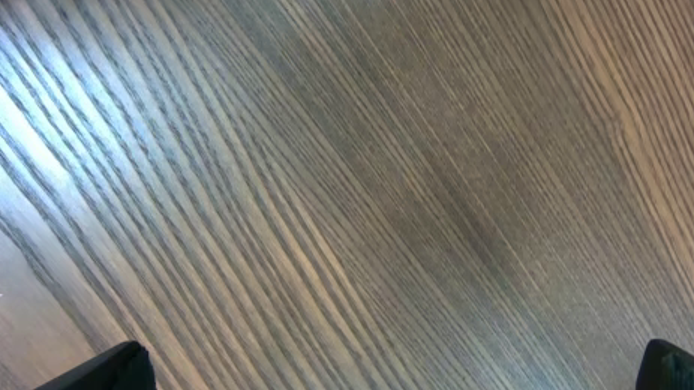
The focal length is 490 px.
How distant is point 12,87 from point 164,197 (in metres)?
0.068

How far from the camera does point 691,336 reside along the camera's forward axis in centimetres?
20.3

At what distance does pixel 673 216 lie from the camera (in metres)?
0.191

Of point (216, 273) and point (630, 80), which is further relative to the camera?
point (216, 273)

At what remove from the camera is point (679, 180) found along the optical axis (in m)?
0.188

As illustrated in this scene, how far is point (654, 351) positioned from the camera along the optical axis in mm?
85

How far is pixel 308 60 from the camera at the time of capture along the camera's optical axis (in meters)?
0.188

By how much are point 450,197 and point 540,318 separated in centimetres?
6.9

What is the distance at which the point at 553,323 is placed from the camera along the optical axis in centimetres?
20.6

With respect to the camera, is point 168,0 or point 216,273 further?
point 216,273

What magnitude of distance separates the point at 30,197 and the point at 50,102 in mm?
40

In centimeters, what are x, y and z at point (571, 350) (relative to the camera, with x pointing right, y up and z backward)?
(10.1, -7.0, -20.8)

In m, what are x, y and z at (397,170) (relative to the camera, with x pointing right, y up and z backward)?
(0.021, 0.010, -0.195)

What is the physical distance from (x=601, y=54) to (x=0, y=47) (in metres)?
0.228

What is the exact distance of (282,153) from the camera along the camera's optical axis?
197 mm

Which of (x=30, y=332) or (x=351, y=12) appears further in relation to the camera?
(x=30, y=332)

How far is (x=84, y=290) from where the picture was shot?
216 mm

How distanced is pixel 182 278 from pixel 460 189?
122 millimetres

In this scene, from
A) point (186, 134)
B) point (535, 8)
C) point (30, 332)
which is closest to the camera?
point (535, 8)

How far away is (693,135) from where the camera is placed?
18.3cm

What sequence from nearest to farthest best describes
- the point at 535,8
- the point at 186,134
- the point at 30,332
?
the point at 535,8 < the point at 186,134 < the point at 30,332

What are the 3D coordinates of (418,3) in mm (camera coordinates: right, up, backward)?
(27, 72, -180)

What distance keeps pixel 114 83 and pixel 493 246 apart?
0.163 meters
